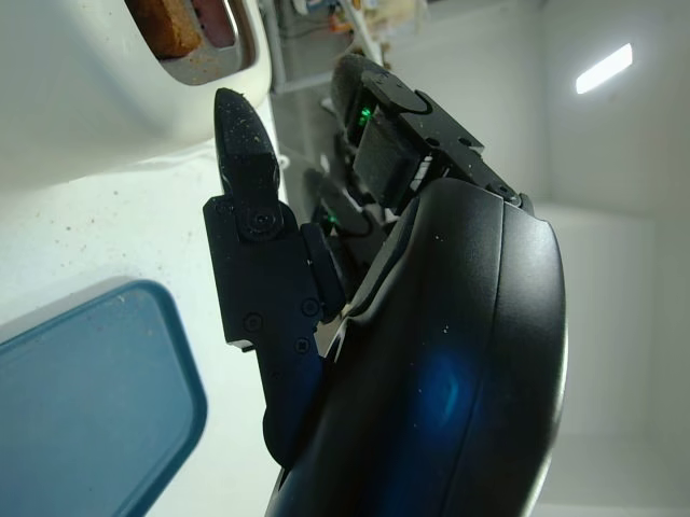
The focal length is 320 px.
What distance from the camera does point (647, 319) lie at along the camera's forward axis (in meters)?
2.59

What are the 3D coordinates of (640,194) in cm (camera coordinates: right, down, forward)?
(246.6, -46.8, 254.6)

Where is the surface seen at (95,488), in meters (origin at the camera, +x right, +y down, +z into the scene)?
(-0.157, 0.155, 0.207)

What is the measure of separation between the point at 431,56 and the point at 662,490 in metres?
4.39

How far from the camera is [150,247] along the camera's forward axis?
0.904 ft

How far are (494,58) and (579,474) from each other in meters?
3.88

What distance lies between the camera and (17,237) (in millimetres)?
185

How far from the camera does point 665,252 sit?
7.982ft

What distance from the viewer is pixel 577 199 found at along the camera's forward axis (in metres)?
3.07

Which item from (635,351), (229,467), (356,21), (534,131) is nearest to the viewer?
(229,467)

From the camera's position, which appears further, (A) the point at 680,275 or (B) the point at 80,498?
(A) the point at 680,275

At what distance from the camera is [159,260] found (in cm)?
28.2

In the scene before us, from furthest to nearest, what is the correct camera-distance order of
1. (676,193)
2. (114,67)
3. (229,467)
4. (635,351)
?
1. (635,351)
2. (676,193)
3. (229,467)
4. (114,67)

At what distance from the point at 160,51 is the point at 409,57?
3783mm

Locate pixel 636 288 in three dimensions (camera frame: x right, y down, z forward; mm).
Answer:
(2445, 285, 2567)

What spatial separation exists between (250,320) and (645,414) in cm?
410.8

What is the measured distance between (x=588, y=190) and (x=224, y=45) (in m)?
3.73

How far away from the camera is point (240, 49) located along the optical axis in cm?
15.8

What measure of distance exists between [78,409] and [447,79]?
12.337 ft

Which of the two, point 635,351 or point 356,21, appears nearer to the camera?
point 356,21

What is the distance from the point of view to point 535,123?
314.1 centimetres

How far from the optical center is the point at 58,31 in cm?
7.8

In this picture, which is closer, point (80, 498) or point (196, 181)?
point (80, 498)
